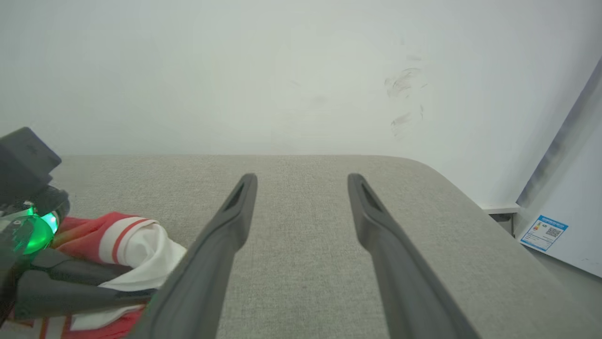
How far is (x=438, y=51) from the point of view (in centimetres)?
51.0

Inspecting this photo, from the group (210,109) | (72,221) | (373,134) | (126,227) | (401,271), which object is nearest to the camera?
(401,271)

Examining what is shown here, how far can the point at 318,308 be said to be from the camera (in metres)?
0.18

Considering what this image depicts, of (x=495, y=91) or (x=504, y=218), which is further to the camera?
(x=504, y=218)

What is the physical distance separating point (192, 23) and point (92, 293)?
0.49 m

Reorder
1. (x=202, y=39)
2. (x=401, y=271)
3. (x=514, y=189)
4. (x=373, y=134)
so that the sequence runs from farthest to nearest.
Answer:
(x=514, y=189) → (x=373, y=134) → (x=202, y=39) → (x=401, y=271)

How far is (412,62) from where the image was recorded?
20.40 inches

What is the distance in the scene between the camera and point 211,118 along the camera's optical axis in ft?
1.78

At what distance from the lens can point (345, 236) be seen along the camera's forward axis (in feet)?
0.83

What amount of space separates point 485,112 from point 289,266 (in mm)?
674

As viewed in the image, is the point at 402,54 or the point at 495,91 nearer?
the point at 402,54

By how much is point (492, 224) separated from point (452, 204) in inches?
2.06

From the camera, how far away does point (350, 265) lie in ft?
0.73

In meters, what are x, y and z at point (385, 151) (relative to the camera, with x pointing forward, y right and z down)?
(0.628, 0.234, -0.044)

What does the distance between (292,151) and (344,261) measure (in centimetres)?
40.8

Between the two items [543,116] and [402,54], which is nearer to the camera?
[402,54]

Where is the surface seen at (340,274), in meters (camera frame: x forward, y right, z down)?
(0.213, 0.038, 0.100)

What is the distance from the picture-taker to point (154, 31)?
17.63 inches

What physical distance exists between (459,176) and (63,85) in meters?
1.05

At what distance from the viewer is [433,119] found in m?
0.59

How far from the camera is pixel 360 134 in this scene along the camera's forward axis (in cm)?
59.7

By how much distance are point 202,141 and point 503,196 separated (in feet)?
3.18

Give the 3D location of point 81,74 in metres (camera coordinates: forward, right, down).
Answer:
(0.472, -0.470, -0.200)
